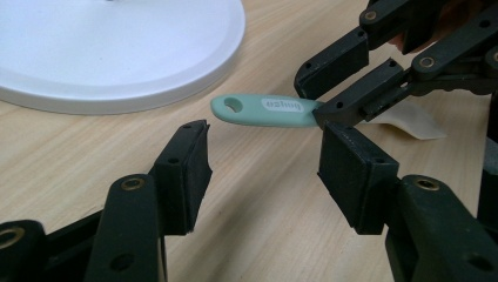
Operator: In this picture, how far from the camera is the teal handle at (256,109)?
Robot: 106 mm
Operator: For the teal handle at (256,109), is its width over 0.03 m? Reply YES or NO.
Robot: NO
